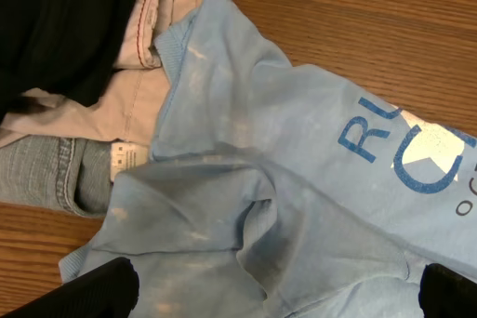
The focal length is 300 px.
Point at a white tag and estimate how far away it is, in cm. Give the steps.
Position in the image: (127, 152)
Opposite edges: (111, 161), (146, 161)
Apparent size = 146 - 111 = 35 px
Actual size ≈ 2.2 cm
Depth = focal length × actual size / apparent size = 300 × 2.2 / 35 = 18.9 cm
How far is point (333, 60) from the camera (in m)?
0.239
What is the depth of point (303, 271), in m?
0.215
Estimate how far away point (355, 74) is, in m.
0.240
